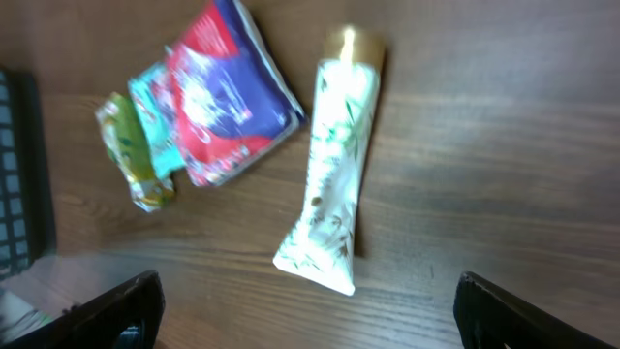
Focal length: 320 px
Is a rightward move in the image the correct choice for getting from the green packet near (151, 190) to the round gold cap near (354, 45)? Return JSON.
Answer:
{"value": "yes"}
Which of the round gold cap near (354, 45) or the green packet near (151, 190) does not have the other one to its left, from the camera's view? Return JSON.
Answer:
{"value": "the green packet"}
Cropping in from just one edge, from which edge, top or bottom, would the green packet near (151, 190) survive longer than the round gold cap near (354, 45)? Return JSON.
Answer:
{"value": "top"}
